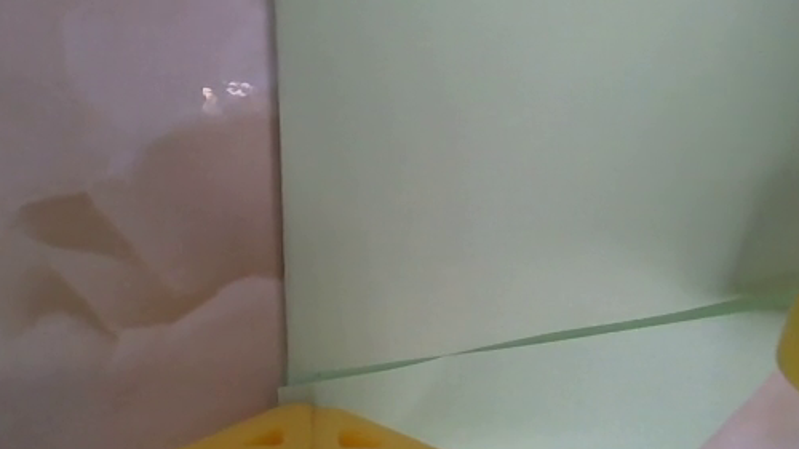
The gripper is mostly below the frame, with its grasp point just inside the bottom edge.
Where do I need to move, side to side and up and down, to be pointing at the paper @ (553, 56)? -> 38 mm to the right; 50 mm up
I'd like the distance from the camera to the paper @ (553, 56). -> roughly 98 mm
